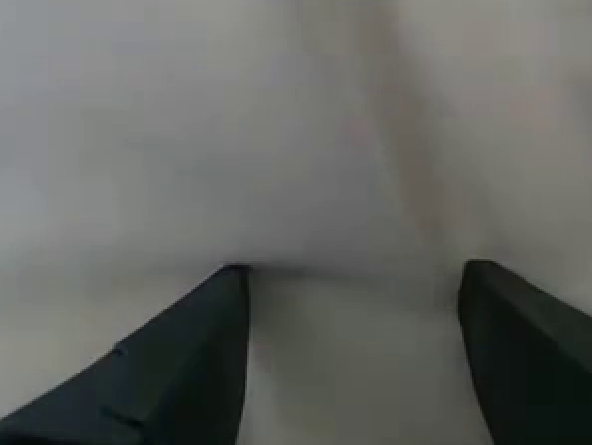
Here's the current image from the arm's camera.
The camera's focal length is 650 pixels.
> Give the depth of point (495, 94) relative to the camera.
Options: 3.7 cm | 10.5 cm | 6.3 cm | 2.2 cm
10.5 cm
> how far point (557, 80) from point (517, 292)
Options: 2.0 cm | 3.6 cm
3.6 cm
> For this image, determine the depth of point (355, 328).
Options: 11.8 cm | 6.0 cm | 45.2 cm | 23.1 cm
11.8 cm
